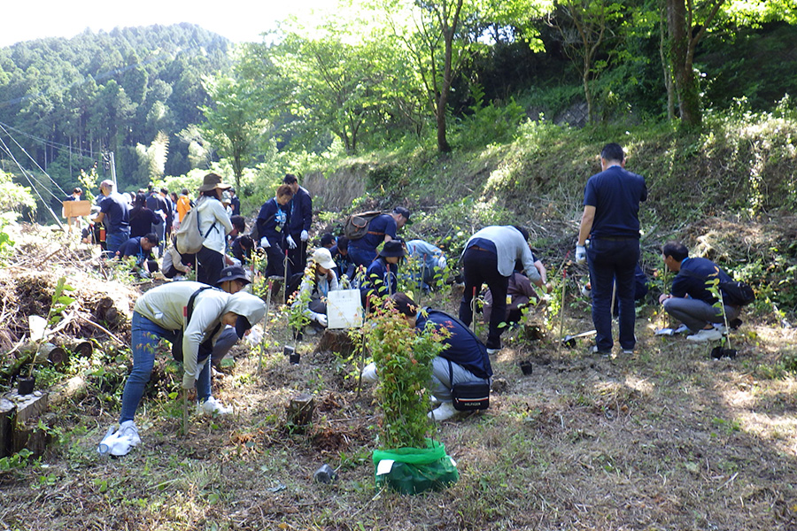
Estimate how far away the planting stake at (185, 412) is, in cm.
392.3
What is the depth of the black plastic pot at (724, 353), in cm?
509.4
